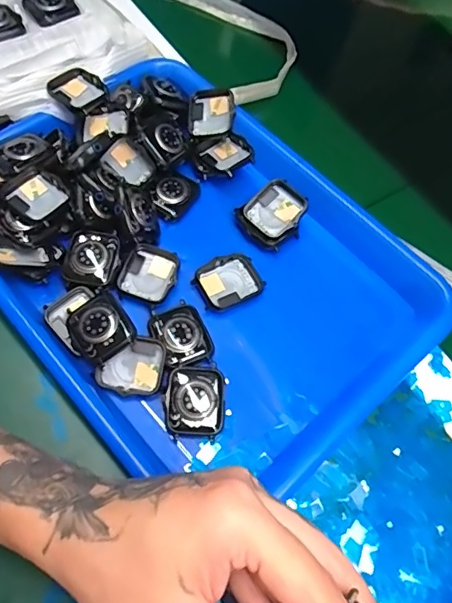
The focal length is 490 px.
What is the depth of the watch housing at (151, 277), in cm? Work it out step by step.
Edges: (159, 248), (138, 299)
Physical span ≈ 4.0 cm
Span in the image = √((159 − 138)² + (299 − 248)²) = 55 px
Depth = focal length × physical span / span in the image = 490 × 4.0 / 55 = 35.6 cm
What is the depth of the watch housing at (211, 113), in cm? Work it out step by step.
Edges: (211, 89), (211, 136)
Physical span ≈ 4.0 cm
Span in the image = 136 − 89 = 47 px
Depth = focal length × physical span / span in the image = 490 × 4.0 / 47 = 41.7 cm
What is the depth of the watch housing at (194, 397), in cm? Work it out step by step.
Edges: (192, 366), (192, 436)
Physical span ≈ 4.4 cm
Span in the image = 436 − 366 = 70 px
Depth = focal length × physical span / span in the image = 490 × 4.4 / 70 = 30.8 cm
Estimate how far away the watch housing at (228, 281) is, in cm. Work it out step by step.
Edges: (203, 296), (253, 266)
Physical span ≈ 4.3 cm
Span in the image = √((253 − 203)² + (296 − 266)²) = 58 px
Depth = focal length × physical span / span in the image = 490 × 4.3 / 58 = 36.3 cm
